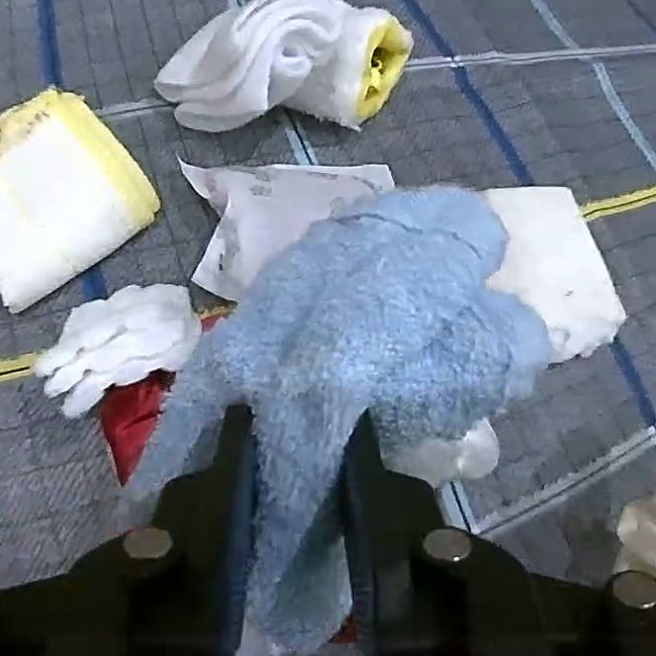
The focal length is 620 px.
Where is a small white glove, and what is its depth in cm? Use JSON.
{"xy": [124, 339], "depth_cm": 17.1}
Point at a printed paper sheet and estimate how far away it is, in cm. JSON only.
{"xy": [266, 207], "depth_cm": 22.9}
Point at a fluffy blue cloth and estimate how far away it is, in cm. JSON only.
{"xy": [377, 329], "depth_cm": 12.7}
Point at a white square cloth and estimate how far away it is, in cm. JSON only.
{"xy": [559, 268], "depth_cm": 23.7}
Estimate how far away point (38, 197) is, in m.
0.221
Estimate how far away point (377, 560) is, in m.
0.075
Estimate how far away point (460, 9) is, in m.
0.353
